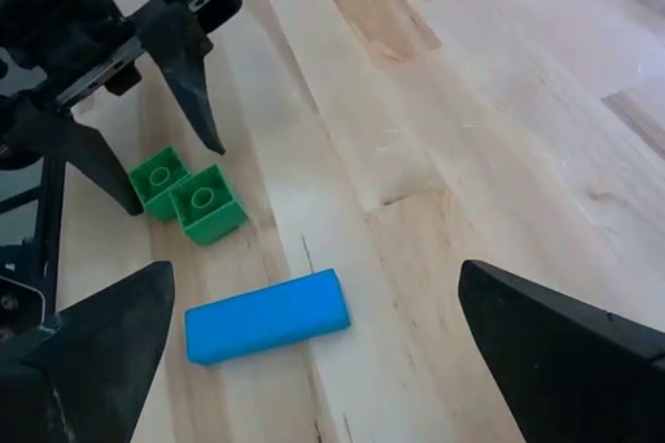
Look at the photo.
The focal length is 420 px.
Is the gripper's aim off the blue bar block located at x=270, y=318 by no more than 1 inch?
No

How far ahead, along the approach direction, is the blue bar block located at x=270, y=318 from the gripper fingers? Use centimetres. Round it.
The blue bar block located at x=270, y=318: 6 centimetres.

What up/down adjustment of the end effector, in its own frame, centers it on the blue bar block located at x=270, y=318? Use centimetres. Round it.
Move 5 centimetres down.

